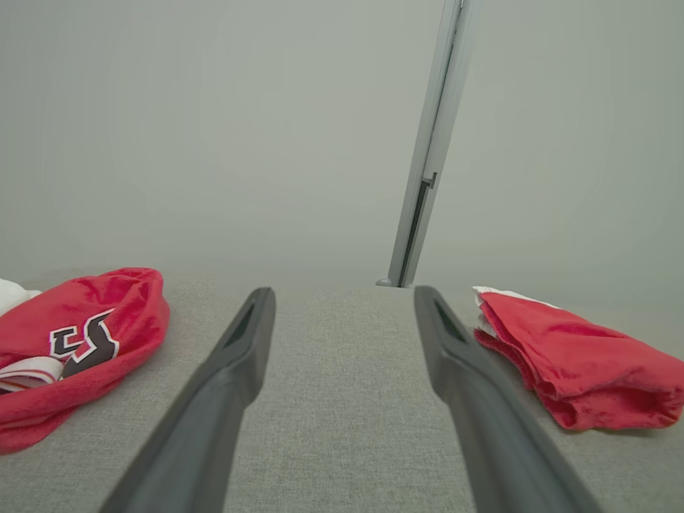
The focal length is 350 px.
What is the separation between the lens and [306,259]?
0.812 meters

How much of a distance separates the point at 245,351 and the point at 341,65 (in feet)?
2.301

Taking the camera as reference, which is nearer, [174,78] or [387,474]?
[387,474]

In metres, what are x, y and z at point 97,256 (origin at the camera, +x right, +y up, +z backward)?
(-0.550, -0.001, -0.788)

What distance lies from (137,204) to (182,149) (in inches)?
6.23

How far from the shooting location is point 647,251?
0.805 metres

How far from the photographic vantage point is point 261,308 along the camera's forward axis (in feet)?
0.309

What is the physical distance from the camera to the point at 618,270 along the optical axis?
0.824m

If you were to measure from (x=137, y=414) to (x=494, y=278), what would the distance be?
0.781 metres

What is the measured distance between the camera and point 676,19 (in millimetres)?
619

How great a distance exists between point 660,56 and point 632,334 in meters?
0.579

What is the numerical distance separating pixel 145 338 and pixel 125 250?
24.09 inches

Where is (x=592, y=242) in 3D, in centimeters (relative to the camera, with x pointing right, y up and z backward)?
(58.8, 3.4, -79.6)

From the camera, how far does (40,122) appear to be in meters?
0.678

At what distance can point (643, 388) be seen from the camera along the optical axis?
0.267m

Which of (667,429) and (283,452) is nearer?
(283,452)

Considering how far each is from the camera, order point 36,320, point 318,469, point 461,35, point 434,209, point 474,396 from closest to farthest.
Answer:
point 474,396 → point 318,469 → point 36,320 → point 461,35 → point 434,209

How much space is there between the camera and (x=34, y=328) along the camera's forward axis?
248 mm

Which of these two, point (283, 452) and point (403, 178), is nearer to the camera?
point (283, 452)

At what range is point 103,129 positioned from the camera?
68.9cm

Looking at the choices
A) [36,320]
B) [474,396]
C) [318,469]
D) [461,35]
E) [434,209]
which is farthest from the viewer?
[434,209]

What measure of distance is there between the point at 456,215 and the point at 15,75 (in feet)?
2.967

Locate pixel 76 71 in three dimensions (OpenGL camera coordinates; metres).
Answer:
(-0.491, 0.343, -0.649)
